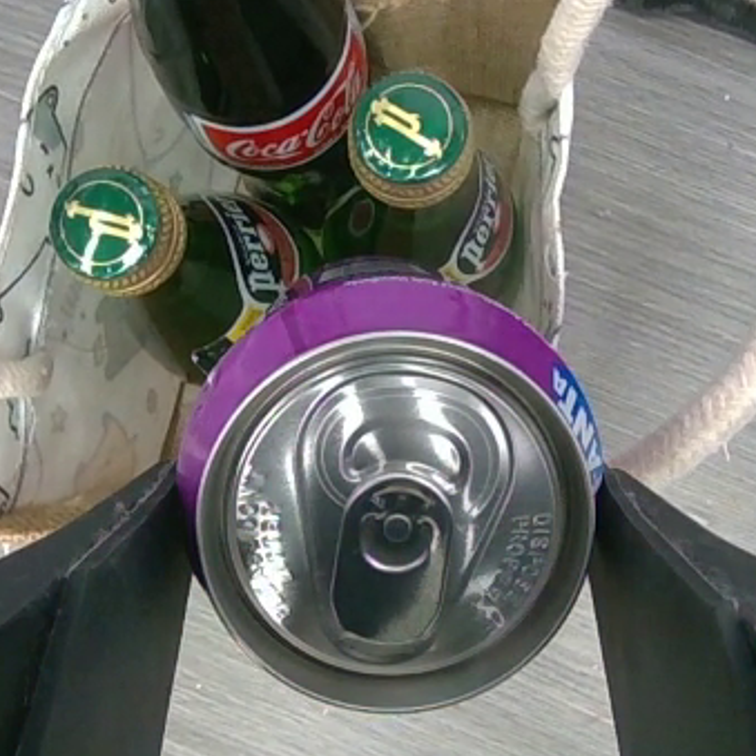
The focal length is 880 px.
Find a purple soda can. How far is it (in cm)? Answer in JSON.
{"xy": [393, 453], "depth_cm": 11.8}
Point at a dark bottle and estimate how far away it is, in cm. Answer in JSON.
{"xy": [244, 14], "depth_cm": 19.2}
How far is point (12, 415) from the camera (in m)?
0.243
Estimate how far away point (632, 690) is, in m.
0.117
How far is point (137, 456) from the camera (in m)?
0.331
